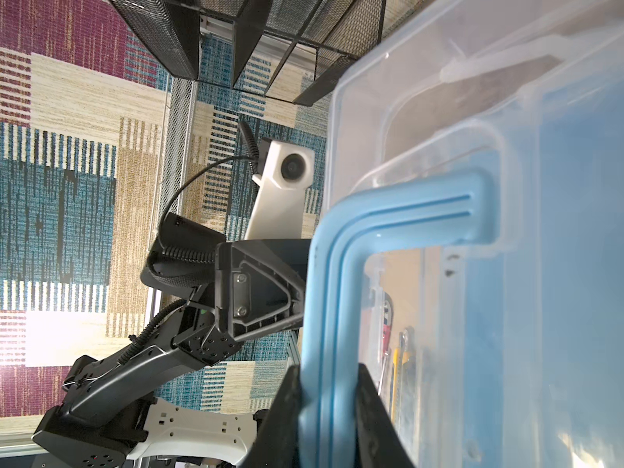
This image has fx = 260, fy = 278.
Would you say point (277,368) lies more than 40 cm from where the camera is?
Yes

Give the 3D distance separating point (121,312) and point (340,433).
Roughly 82.3 cm

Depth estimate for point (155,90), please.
Roughly 63.3 cm

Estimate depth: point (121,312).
Roughly 71.3 cm

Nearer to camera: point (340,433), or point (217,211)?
Point (340,433)

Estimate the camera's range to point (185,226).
Roughly 26.0 cm

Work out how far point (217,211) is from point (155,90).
Roughly 29.6 cm

